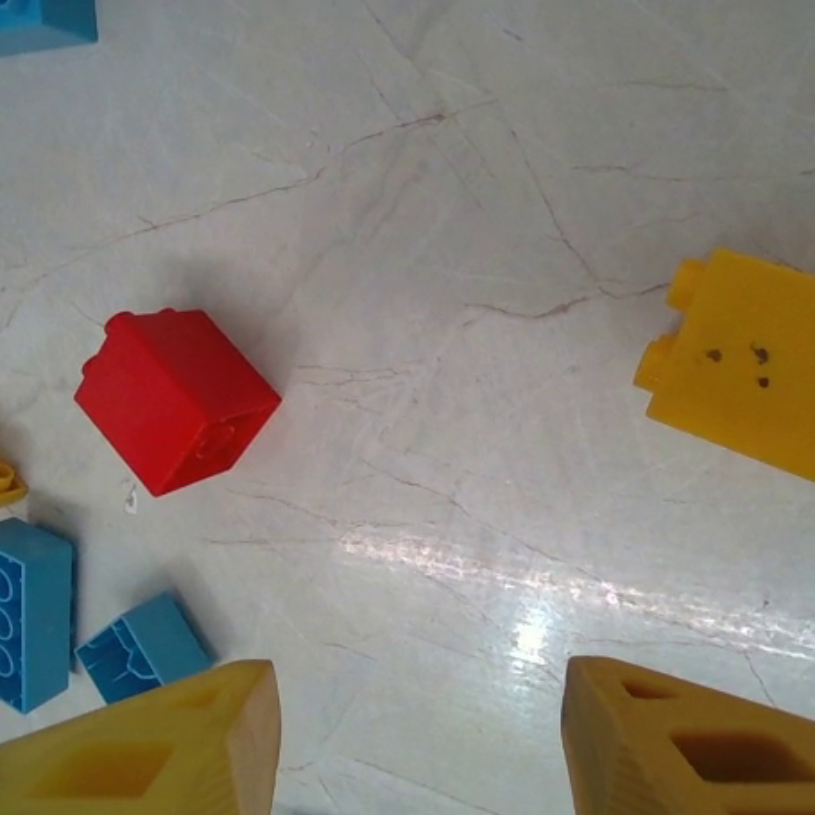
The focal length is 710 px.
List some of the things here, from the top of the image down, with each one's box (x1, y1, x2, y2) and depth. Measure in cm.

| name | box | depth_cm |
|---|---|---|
| red toy block | [75, 310, 281, 496] | 17.9 |
| blue toy block | [77, 593, 211, 704] | 22.2 |

